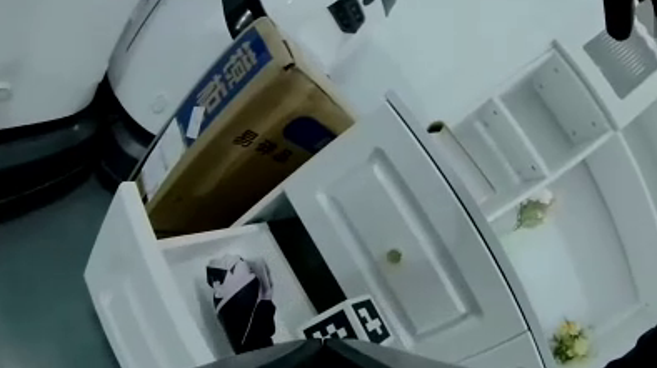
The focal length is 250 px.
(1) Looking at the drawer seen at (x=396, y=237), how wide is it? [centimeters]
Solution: 22.1 centimetres
